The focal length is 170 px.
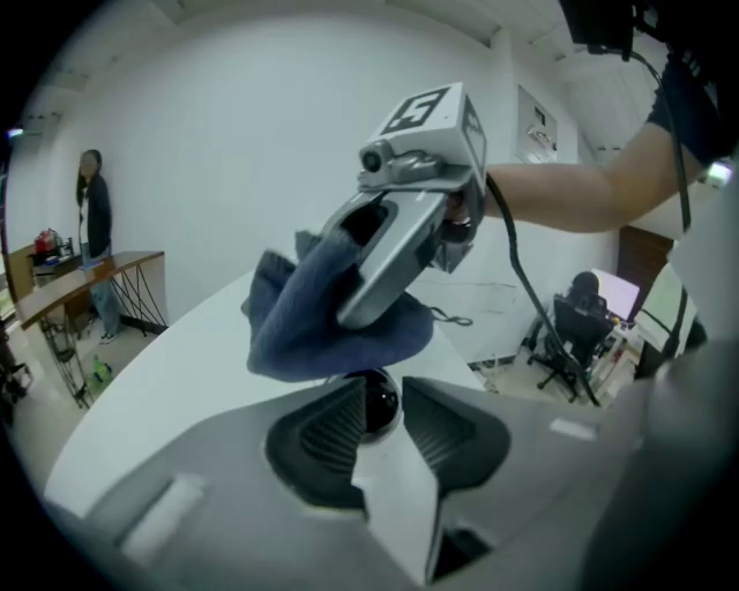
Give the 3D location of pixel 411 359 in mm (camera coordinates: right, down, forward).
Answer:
(66, 119, 299)

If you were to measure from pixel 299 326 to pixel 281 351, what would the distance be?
18mm

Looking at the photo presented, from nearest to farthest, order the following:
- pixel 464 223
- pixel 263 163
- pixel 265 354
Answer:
pixel 265 354 → pixel 464 223 → pixel 263 163

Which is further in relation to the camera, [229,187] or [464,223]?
[229,187]

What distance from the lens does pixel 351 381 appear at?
9.1cm

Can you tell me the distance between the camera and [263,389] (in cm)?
19.1

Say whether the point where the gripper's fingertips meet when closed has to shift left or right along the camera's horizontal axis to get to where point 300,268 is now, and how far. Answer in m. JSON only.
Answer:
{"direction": "left", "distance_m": 0.047}

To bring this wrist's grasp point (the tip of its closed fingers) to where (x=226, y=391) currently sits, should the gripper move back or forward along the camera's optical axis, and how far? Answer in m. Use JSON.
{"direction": "forward", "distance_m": 0.059}

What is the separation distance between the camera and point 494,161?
724mm

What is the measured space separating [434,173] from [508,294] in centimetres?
123.6

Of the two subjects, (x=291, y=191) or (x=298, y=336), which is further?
(x=291, y=191)

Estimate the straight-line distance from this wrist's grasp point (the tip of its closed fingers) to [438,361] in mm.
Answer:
231

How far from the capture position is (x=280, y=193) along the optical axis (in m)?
0.774

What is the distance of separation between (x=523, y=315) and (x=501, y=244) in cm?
68.6

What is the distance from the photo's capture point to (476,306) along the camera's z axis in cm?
100.6

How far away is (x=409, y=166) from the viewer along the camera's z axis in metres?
0.114

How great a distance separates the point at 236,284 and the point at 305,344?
513 millimetres

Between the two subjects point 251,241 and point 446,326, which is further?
point 446,326

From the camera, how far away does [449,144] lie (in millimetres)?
100

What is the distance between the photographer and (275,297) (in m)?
0.091

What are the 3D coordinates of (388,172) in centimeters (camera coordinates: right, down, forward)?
(1.1, -9.9, 12.5)

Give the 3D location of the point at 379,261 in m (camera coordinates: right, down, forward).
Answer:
(0.003, -0.020, 0.103)

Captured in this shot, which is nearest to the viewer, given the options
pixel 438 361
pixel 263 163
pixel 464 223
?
pixel 464 223

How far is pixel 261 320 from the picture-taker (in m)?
0.089

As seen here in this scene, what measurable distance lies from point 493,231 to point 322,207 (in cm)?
94.6

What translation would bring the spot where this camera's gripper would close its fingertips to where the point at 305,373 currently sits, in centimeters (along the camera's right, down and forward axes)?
(-5.0, -0.5, -1.4)

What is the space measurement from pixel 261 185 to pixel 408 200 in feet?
3.344
